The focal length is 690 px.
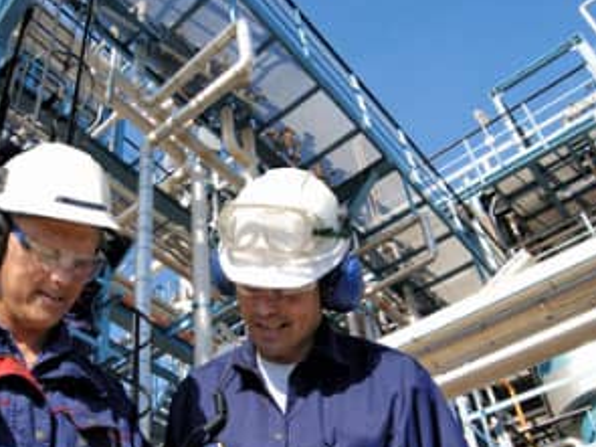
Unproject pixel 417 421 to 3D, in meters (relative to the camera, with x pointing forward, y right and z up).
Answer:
(2.23, 0.37, -0.64)

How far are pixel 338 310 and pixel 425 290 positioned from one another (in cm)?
934

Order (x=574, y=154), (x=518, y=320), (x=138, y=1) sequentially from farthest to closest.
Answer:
1. (x=574, y=154)
2. (x=138, y=1)
3. (x=518, y=320)

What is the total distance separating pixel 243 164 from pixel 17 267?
7241 millimetres

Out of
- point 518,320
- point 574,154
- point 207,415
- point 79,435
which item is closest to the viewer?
point 79,435

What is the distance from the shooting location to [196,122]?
953 cm

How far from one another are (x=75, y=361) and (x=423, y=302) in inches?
408

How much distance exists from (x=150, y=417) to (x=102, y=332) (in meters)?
0.89

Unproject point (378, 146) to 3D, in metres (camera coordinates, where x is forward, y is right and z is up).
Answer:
(10.20, 1.08, 1.05)

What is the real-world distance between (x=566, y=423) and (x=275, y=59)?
624cm

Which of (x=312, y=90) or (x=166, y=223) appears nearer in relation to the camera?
(x=166, y=223)

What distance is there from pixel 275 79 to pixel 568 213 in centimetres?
708

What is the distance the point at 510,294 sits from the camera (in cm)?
483

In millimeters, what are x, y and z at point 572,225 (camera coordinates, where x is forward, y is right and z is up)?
(13907, 5086, -112)

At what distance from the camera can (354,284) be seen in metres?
2.59

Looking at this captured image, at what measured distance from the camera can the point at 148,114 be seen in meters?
7.72

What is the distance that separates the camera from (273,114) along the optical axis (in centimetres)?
1015

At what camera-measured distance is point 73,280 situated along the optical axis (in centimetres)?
202

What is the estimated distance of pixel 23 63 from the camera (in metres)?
6.68

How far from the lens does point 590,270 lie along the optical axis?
4701mm

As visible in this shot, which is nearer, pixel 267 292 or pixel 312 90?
pixel 267 292

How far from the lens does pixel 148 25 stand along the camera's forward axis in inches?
372

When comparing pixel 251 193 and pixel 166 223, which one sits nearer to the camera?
pixel 251 193
